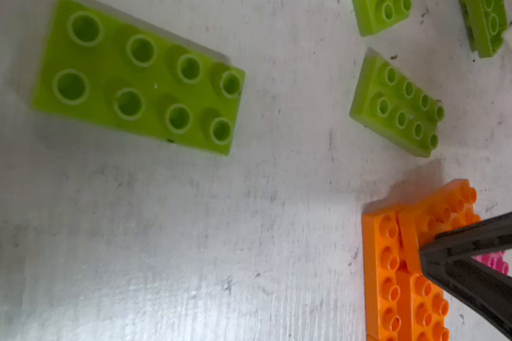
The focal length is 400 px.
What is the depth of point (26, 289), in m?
0.117
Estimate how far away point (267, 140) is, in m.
0.169
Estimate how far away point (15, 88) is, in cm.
11.3
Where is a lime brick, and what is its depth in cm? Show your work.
Position in the image: (394, 109)
Edge pixels: (380, 134), (412, 82)
Span in pixels = √((412 - 380)² + (134 - 82)²) = 61 px
True span ≈ 3.3 cm
Distance = focal length · true span / span in pixels = 400 · 3.3 / 61 = 21.6 cm
